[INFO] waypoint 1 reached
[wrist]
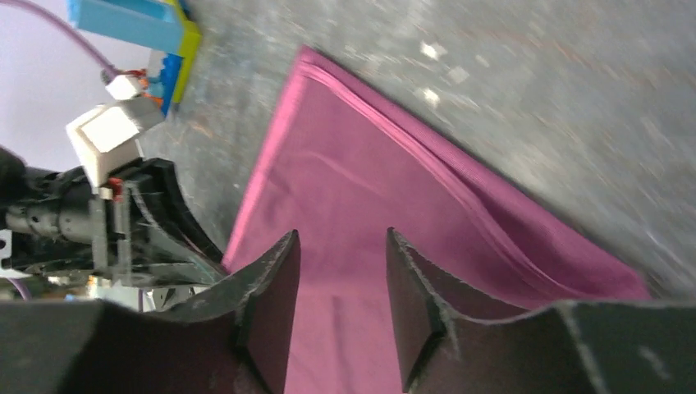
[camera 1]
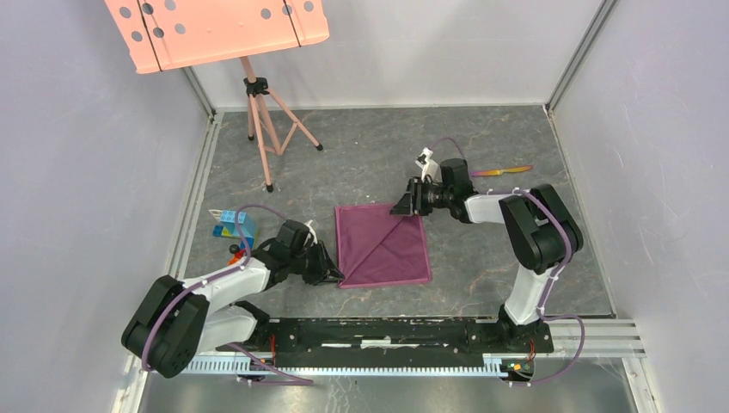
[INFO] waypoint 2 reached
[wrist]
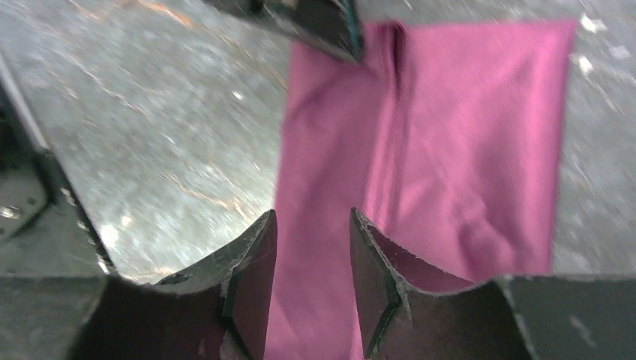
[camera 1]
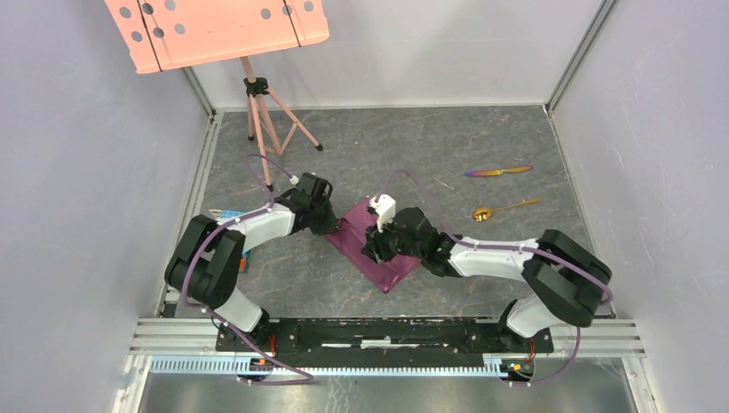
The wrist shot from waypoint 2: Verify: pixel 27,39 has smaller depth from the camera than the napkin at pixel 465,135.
nope
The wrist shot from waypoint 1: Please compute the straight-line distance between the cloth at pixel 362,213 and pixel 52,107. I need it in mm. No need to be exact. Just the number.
668
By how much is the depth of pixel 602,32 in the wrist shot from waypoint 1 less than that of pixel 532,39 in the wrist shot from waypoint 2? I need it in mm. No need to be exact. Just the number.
60
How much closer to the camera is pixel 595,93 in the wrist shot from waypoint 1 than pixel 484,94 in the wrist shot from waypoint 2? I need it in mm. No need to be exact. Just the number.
62
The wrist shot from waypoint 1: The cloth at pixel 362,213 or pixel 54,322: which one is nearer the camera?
pixel 54,322
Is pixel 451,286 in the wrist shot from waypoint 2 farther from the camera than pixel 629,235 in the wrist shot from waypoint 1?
nope
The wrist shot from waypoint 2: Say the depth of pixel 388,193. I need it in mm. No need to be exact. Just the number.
201
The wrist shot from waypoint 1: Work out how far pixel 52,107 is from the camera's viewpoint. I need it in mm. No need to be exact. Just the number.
607
